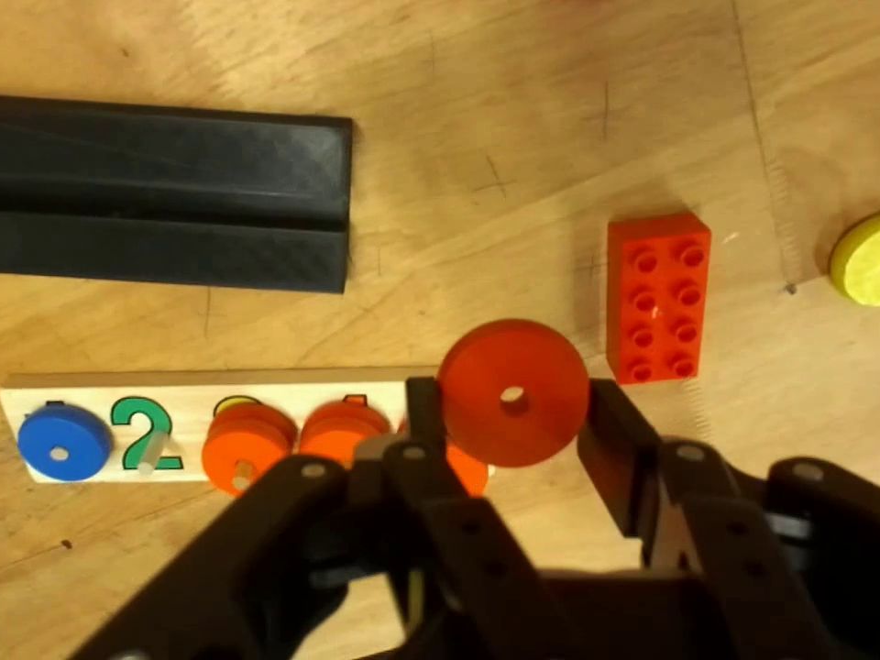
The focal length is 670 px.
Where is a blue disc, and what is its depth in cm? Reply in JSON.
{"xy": [64, 436], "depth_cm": 28.1}
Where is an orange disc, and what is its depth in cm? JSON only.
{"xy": [512, 374], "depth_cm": 15.9}
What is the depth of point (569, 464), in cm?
31.3
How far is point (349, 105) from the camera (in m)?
0.23
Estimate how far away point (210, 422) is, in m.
0.29
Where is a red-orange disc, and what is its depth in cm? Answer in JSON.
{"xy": [341, 424], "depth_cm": 27.2}
